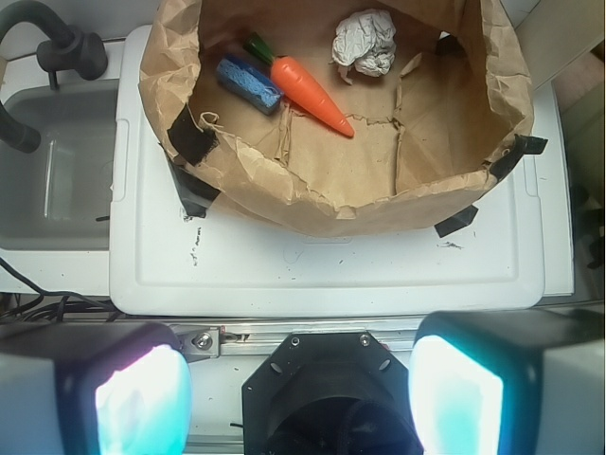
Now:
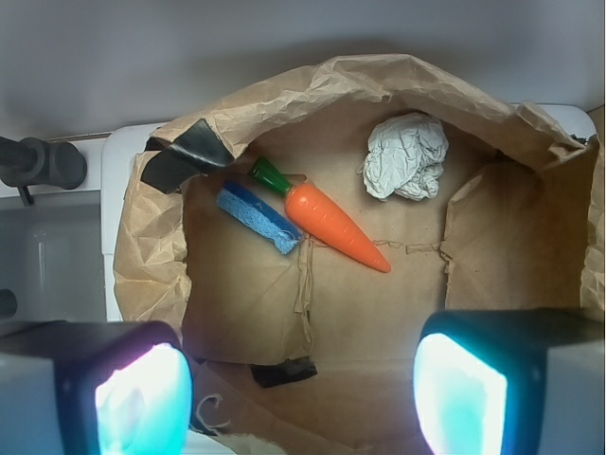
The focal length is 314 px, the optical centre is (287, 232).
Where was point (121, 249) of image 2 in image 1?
[152, 39]
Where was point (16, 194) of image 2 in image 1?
[45, 84]
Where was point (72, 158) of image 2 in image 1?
[99, 48]
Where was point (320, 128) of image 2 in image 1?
[301, 22]
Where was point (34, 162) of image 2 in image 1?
[71, 40]
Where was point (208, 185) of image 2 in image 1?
[212, 62]
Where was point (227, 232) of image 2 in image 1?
[223, 102]
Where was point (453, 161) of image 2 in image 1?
[402, 54]
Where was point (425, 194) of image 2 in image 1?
[380, 71]
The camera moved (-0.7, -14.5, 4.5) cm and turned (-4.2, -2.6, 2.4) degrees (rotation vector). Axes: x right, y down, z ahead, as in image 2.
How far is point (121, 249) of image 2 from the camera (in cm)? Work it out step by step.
Match in image 1: (152, 39)
Lens distortion: too large to triangulate
Depth ≈ 14.5 cm
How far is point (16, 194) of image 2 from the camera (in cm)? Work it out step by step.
Match in image 1: (45, 84)
Lens distortion: too large to triangulate
Depth ≈ 28.0 cm
